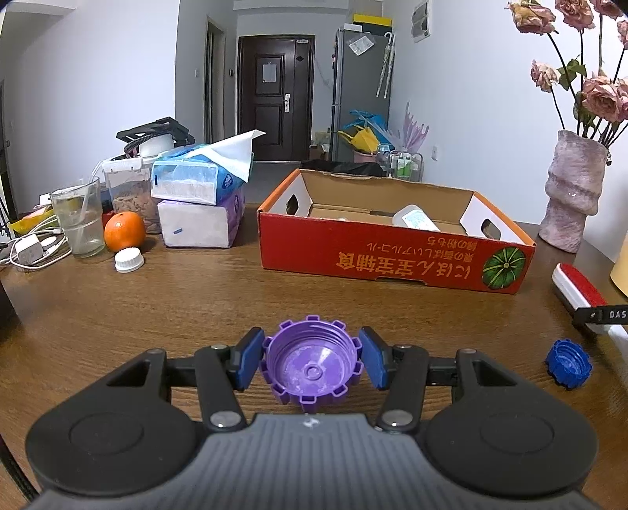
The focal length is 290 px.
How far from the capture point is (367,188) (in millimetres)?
502

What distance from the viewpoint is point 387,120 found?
268.6cm

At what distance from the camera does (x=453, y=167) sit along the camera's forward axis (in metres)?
1.465

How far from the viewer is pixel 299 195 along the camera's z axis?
0.466m

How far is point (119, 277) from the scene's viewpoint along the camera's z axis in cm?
31.0

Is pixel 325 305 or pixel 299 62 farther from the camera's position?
pixel 299 62

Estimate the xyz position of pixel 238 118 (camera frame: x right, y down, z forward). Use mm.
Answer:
(-1169, -2279, 4184)

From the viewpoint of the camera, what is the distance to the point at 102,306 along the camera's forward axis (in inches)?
10.22

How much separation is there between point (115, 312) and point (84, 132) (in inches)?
121.15

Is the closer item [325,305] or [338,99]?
[325,305]

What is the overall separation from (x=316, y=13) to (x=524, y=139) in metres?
4.202

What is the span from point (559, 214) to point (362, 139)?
2.194 metres

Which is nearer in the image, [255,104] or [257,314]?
[257,314]

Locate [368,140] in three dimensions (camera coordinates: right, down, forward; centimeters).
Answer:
(49.3, -106.2, 239.0)

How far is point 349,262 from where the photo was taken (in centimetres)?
32.1

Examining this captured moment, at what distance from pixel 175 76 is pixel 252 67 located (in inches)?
89.15

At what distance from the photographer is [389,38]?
7.291 ft
